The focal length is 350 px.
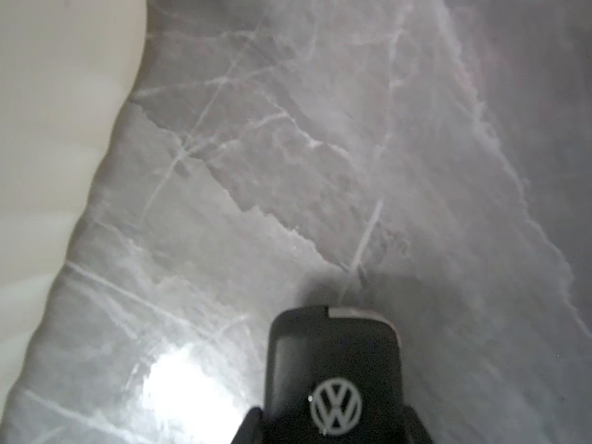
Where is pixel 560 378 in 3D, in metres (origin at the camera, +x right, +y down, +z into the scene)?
(0.076, 0.042, 0.095)

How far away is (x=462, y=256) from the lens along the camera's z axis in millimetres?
97

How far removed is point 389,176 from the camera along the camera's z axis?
9.7 centimetres

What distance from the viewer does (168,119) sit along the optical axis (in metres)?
0.100

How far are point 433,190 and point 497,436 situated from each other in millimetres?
69

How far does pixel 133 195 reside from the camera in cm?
10.2

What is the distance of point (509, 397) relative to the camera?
0.317ft

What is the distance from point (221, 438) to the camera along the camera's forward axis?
103 mm

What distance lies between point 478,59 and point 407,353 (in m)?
0.080

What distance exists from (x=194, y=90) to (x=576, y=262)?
116 millimetres

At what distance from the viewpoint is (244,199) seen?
3.94 inches

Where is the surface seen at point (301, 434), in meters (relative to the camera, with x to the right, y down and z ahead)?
(0.001, 0.042, 0.073)

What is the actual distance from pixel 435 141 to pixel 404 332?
51 millimetres

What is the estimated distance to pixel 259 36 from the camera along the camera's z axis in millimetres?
98

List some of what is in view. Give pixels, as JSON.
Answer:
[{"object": "car key", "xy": [332, 355]}]
